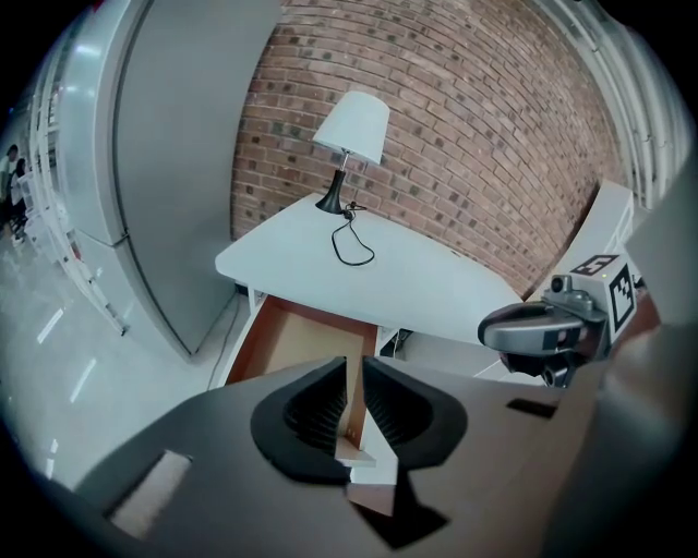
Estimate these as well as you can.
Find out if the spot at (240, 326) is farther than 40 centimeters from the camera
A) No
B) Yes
B
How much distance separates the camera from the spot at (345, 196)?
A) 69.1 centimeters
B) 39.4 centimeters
A
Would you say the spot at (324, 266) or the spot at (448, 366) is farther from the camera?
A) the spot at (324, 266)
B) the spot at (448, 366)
B
